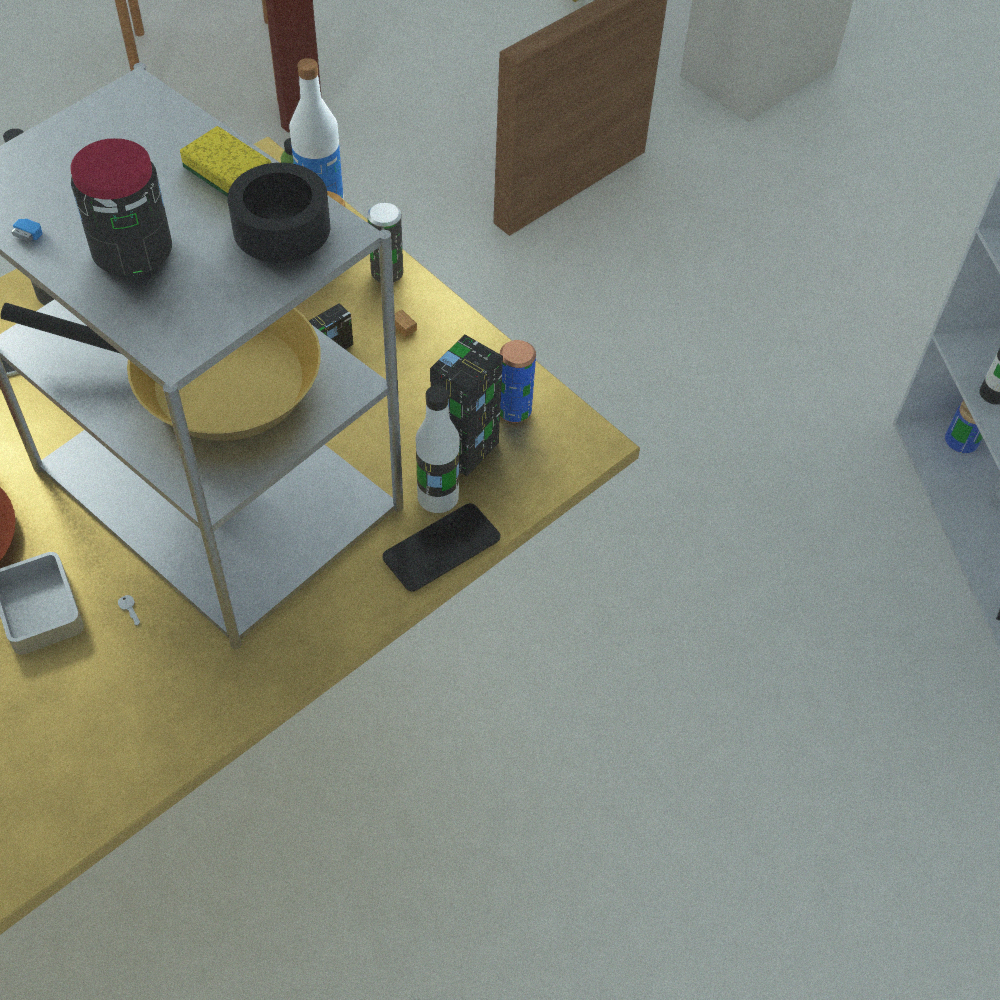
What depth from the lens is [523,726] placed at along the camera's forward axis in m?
2.769

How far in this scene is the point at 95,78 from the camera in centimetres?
391.2

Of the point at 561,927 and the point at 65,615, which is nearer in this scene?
the point at 65,615

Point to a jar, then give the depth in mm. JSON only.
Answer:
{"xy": [121, 206], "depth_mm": 1408}

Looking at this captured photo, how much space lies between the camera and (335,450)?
2.035 metres

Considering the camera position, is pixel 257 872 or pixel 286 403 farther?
pixel 257 872

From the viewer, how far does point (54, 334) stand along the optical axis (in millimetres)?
1787

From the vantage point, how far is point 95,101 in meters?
1.662

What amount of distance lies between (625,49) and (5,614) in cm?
225.2

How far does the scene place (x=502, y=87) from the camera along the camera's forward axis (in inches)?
127.74

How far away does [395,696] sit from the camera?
2799 mm

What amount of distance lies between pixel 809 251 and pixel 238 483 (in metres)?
2.327

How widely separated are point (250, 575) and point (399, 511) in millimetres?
234

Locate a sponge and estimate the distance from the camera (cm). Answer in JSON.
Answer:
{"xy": [220, 158], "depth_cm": 157.0}

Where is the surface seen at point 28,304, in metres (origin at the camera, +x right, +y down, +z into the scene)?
(-0.753, -0.312, 2.186)

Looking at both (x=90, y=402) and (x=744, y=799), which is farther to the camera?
(x=744, y=799)

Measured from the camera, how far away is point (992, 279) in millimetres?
2880

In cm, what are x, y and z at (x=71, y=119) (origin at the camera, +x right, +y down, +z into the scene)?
(-51.4, -45.6, 164.1)

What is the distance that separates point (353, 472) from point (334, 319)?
0.842 ft
